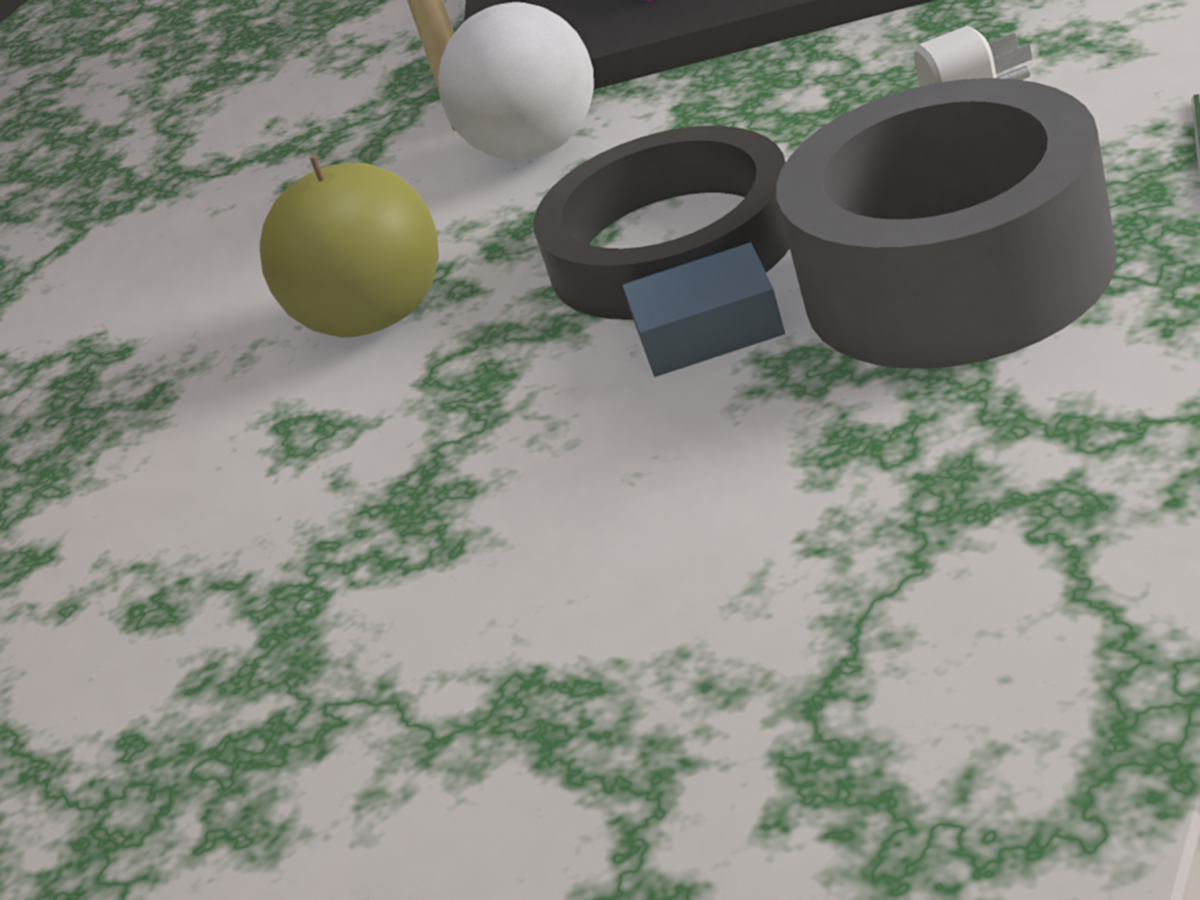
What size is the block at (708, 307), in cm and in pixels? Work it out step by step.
Actual size ~ 4.9 cm
Opposite edges: (637, 331), (771, 287)
Size in the image = sqrt((771 - 637)**2 + (331 - 287)**2) = 141 px
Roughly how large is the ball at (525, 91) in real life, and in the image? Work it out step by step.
Actual size ~ 6.4 cm
Opposite edges: (460, 26), (571, 136)
Size in the image = sqrt((571 - 460)**2 + (136 - 26)**2) = 156 px
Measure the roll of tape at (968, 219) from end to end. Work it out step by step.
Actual size ~ 10.5 cm
Opposite edges: (792, 257), (1106, 190)
Size in the image = sqrt((1106 - 792)**2 + (257 - 190)**2) = 321 px
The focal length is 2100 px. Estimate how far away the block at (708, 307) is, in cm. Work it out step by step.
Depth = focal length * actual size / size in the image = 2100 * 4.9 / 141 = 73.0 cm
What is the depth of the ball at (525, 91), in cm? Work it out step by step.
Depth = focal length * actual size / size in the image = 2100 * 6.4 / 156 = 86.2 cm
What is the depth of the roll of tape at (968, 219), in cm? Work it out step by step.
Depth = focal length * actual size / size in the image = 2100 * 10.5 / 321 = 68.7 cm
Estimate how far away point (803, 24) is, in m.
0.92
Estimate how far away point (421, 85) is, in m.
0.99
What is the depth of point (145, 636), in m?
0.69
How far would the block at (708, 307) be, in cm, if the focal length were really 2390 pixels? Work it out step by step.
Depth = focal length * actual size / size in the image = 2390 * 4.9 / 141 = 83.1 cm
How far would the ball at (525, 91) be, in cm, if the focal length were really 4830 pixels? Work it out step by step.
Depth = focal length * actual size / size in the image = 4830 * 6.4 / 156 = 198.2 cm
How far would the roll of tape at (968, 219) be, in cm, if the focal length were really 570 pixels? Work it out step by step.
Depth = focal length * actual size / size in the image = 570 * 10.5 / 321 = 18.6 cm
